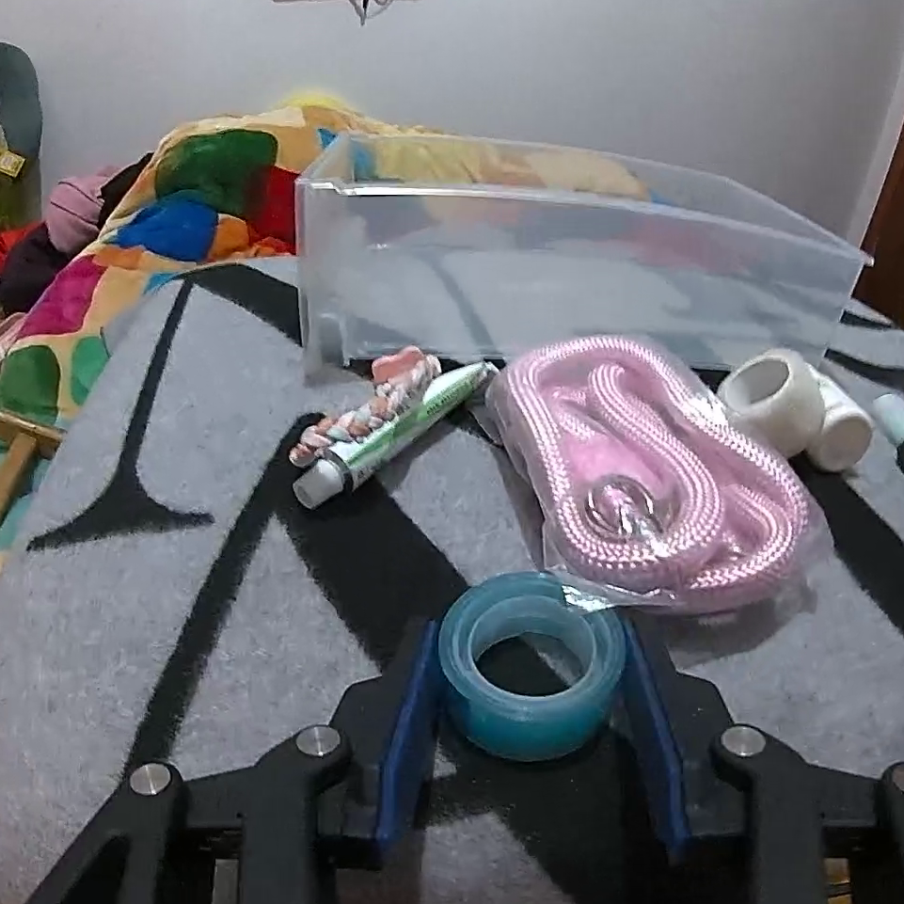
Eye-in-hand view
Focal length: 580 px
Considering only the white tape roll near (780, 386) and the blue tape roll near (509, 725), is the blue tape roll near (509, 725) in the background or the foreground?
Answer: the foreground
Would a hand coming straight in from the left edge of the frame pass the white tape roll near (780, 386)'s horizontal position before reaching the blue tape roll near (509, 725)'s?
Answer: no
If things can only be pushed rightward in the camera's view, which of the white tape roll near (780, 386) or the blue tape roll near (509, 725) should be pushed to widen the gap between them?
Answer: the white tape roll
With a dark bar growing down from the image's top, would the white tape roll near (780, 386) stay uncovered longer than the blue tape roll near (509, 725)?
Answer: no
